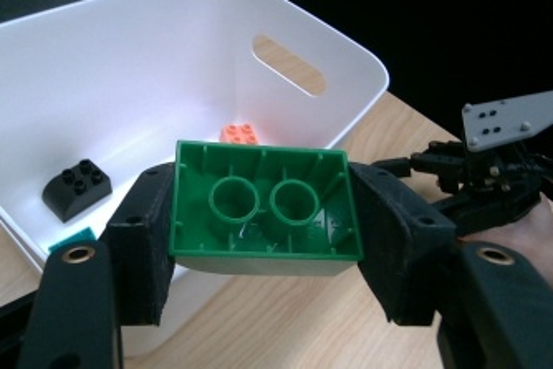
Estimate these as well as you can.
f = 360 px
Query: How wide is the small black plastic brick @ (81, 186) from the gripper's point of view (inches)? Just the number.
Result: 1.3
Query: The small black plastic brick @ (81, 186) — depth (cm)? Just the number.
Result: 28.5
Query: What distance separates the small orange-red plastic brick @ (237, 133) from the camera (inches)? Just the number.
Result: 14.3
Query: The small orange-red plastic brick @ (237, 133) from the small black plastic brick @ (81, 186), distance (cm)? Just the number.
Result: 15.7
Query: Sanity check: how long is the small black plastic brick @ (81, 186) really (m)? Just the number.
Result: 0.049
